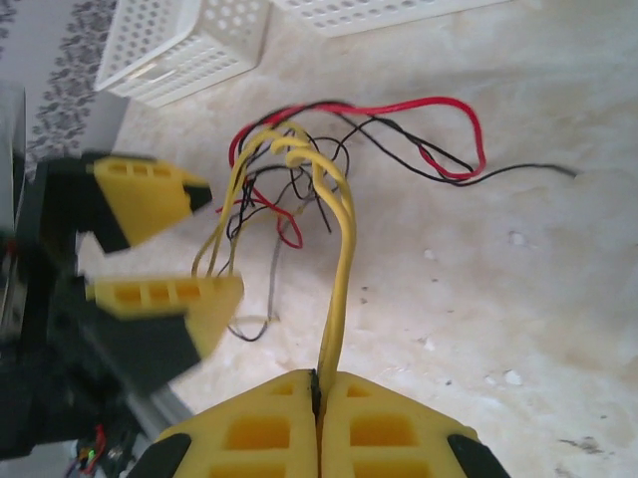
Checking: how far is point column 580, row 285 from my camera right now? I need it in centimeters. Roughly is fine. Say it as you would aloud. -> nineteen centimetres
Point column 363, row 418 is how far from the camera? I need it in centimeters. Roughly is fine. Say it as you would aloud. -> seven centimetres
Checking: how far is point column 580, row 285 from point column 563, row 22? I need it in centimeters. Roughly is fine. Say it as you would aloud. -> fifteen centimetres
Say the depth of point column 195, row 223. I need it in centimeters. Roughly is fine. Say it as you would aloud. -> forty-three centimetres
